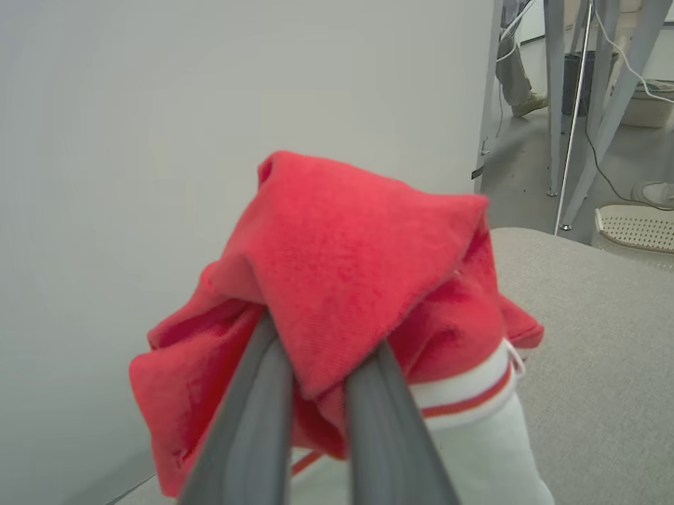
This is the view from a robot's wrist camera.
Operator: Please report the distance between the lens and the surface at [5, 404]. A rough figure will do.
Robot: roughly 42 cm
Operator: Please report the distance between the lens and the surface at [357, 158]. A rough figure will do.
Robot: roughly 56 cm
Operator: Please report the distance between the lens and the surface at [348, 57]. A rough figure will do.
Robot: roughly 47 cm
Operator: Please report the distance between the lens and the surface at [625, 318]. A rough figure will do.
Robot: roughly 49 cm
